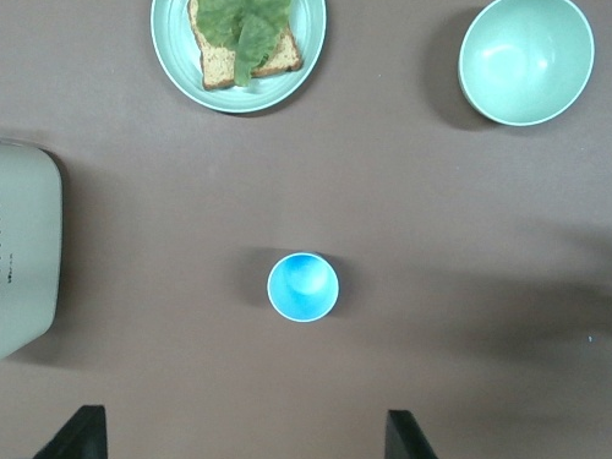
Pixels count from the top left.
Find the depth of the spot at 191,252.
Options: 10.9 inches | 2.3 inches | 5.1 inches | 23.6 inches
23.6 inches
What distance is the spot at 41,353 from the camera at?
Options: 7.9 inches | 16.7 inches | 11.5 inches | 24.3 inches
24.3 inches
What's the depth to the spot at 361,307?
Options: 42.0 inches | 23.8 inches | 130.8 inches | 74.1 inches
23.8 inches
At what distance from the camera does the spot at 156,157 appear?
Options: 8.4 inches | 13.9 inches | 23.1 inches
23.1 inches
Tell me the distance between the spot at 41,353 and the spot at 446,256.
Options: 14.9 inches | 21.7 inches
21.7 inches
